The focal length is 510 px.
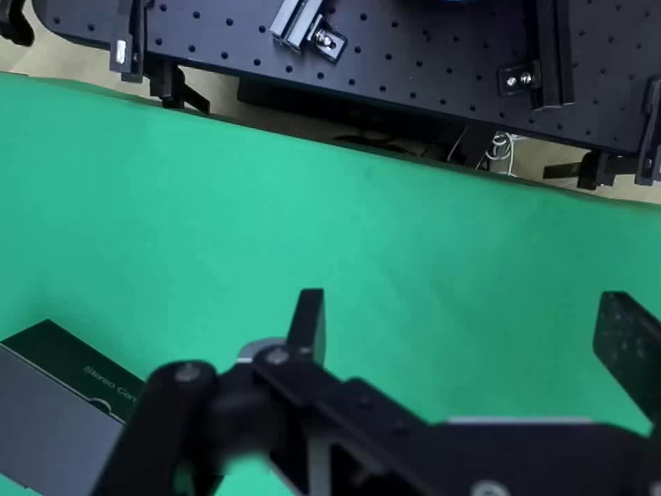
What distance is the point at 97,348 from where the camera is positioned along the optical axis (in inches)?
20.48

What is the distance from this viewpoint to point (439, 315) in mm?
515

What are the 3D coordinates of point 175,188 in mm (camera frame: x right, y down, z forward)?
(-148, -57, 498)

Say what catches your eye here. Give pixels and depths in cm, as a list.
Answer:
- table (407,233): 50.4 cm
- board (407,58): 47.7 cm

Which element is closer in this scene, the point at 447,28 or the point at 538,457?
the point at 538,457

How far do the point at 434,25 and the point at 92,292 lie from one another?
41.7 cm

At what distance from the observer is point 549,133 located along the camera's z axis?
487 millimetres

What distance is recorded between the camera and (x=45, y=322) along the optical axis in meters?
0.510

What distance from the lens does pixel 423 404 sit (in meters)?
0.526

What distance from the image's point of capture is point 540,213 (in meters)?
0.502

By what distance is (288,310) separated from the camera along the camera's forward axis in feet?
1.687

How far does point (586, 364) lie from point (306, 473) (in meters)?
0.510

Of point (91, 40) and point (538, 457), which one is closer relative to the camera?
point (538, 457)

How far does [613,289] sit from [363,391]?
51.0cm

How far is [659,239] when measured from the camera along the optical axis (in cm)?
50.5

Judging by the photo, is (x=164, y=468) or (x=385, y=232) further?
(x=385, y=232)

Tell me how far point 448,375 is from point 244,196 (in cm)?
27.9

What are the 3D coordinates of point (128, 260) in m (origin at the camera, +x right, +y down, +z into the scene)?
(-0.195, 0.012, 0.508)
